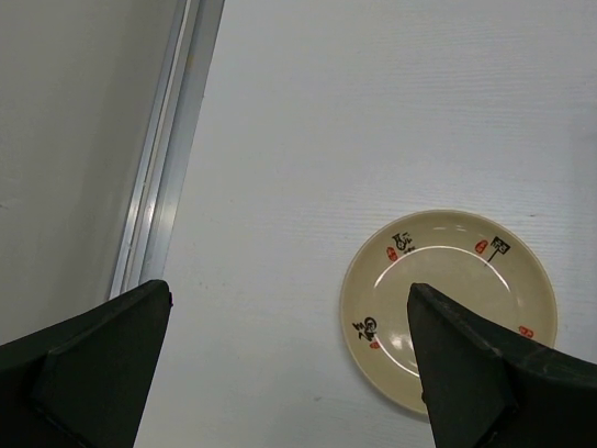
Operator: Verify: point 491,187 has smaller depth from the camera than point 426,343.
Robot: no
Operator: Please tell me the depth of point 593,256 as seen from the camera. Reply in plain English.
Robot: Maybe 31.4 cm.
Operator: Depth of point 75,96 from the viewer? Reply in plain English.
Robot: It's roughly 39.4 cm from the lens.
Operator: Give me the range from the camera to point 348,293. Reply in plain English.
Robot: Roughly 33.2 cm from the viewpoint.
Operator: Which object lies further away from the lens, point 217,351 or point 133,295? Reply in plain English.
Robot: The farther one is point 217,351.
